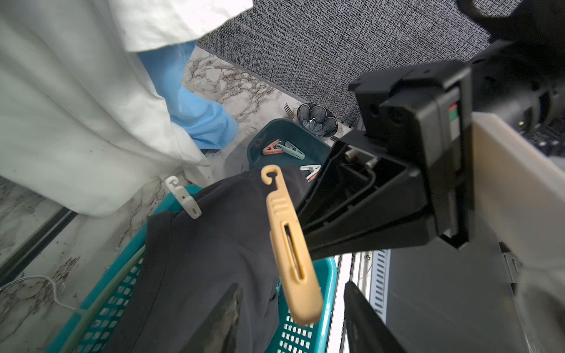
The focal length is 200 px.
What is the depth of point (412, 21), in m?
0.48
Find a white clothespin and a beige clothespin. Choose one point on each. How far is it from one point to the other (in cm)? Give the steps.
White clothespin: pixel (183, 197), depth: about 24.0 cm
Beige clothespin: pixel (288, 244), depth: about 8.6 cm
Difference in the image plane: about 12.9 cm
Depth difference = 24.0 - 8.6 = 15.4 cm
Total distance = sqrt(difference in the image plane^2 + depth difference^2) = sqrt(12.9^2 + 15.4^2) = 20.1 cm
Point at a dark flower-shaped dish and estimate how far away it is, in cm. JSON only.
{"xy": [318, 118], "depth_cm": 55.3}
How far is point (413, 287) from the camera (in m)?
0.43
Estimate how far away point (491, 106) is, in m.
0.09
